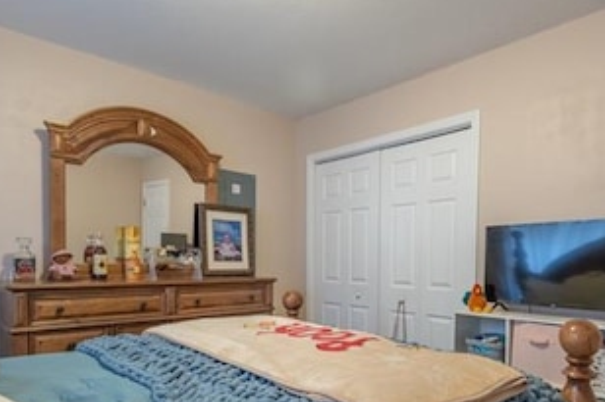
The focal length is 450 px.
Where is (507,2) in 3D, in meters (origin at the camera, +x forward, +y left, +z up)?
(2.26, -1.00, 0.91)

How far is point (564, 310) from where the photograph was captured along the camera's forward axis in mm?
2129

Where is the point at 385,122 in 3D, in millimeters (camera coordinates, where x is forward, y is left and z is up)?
(3312, -621, 520)

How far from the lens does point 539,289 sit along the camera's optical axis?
2.17 meters

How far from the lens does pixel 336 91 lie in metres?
3.41

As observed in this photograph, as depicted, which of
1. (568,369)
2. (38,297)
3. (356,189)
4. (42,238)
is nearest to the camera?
(568,369)

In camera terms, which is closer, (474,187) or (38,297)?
(38,297)

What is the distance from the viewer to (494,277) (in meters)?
2.41

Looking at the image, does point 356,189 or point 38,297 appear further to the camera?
point 356,189

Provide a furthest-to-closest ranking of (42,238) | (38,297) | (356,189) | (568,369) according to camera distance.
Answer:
(356,189), (42,238), (38,297), (568,369)

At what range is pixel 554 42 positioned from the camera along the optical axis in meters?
2.44

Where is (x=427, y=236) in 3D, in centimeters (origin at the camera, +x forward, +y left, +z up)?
(297, -86, -27)

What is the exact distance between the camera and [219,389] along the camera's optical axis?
1.06 m

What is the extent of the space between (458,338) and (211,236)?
5.94 ft

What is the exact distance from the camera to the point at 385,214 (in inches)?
129

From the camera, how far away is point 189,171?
327 cm

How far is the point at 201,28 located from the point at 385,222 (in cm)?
169

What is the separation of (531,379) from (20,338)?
2275 mm

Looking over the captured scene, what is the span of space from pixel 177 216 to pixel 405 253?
1.60 metres

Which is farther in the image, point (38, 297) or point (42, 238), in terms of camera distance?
point (42, 238)

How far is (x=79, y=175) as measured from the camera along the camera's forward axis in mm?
2830

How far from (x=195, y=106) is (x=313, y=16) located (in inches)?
50.7

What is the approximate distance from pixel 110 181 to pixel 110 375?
1798 mm
